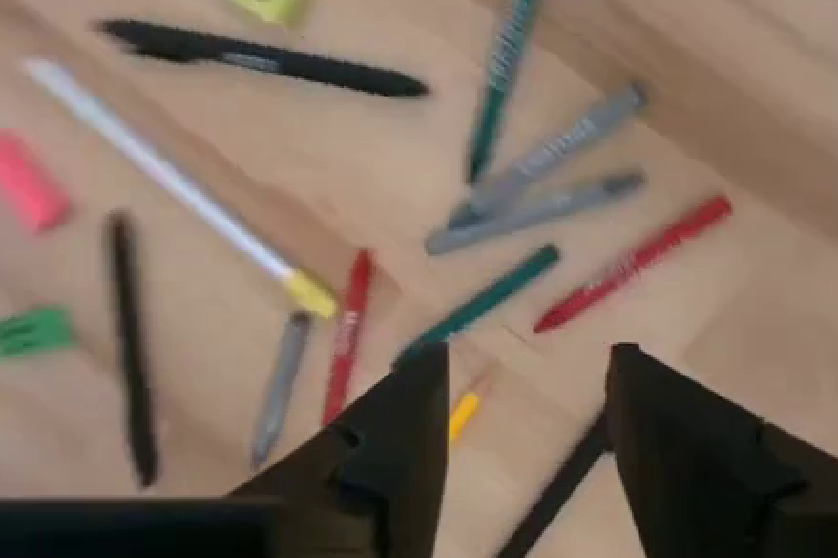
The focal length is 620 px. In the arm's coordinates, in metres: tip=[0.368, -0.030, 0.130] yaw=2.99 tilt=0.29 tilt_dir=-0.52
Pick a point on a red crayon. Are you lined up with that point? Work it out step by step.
Red crayon: pixel (703, 216)
Spot straight below the gripper: (600, 225)
Offset right in the image ≈ 0.036 m
Offset up in the image ≈ 0.005 m
Image right, in the arm's axes = (cos(yaw), sin(yaw)) = (cos(2.99), sin(2.99)) = (-0.989, 0.151)
Image up, in the arm's axes = (-sin(yaw), cos(yaw)) = (-0.151, -0.989)
Move = offset right × image right + offset up × image up = 0.036 × (-0.989, 0.151) + 0.005 × (-0.151, -0.989) = (-0.036, 0.000) m
New position = tip + move = (0.368, -0.030) + (-0.036, 0.000) = (0.332, -0.030) m
Length of the move = √((-0.036)² + 0.000²) = 0.036 m
Lined up (within 0.02 m)? 0.036 ≥ 0.02, so no
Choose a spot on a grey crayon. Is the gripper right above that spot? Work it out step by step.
Grey crayon: pixel (602, 192)
Spot straight below the gripper: (600, 225)
Offset right in the image ≈ 0.000 m
Offset up in the image ≈ 0.013 m
Image right, in the arm's axes = (cos(yaw), sin(yaw)) = (cos(2.99), sin(2.99)) = (-0.989, 0.151)
Image up, in the arm's axes = (-sin(yaw), cos(yaw)) = (-0.151, -0.989)
Move = offset right × image right + offset up × image up = 0.000 × (-0.989, 0.151) + 0.013 × (-0.151, -0.989) = (-0.002, -0.013) m
New position = tip + move = (0.368, -0.030) + (-0.002, -0.013) = (0.366, -0.043) m
Length of the move = √((-0.002)² + (-0.013)²) = 0.013 m
Lined up (within 0.02 m)? 0.013 < 0.02, so yes
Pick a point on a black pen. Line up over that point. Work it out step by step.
Black pen: pixel (157, 41)
Spot straight below the gripper: (600, 225)
Offset right in the image ≈ -0.182 m
Offset up in the image ≈ 0.070 m
Image right, in the arm's axes = (cos(yaw), sin(yaw)) = (cos(2.99), sin(2.99)) = (-0.989, 0.151)
Image up, in the arm's axes = (-sin(yaw), cos(yaw)) = (-0.151, -0.989)
Move = offset right × image right + offset up × image up = -0.182 × (-0.989, 0.151) + 0.070 × (-0.151, -0.989) = (0.169, -0.097) m
New position = tip + move = (0.368, -0.030) + (0.169, -0.097) = (0.537, -0.127) m
Length of the move = √(0.169² + (-0.097)²) = 0.195 m
Lined up to begin with (within 0.02 m)? 0.195 ≥ 0.02, so no
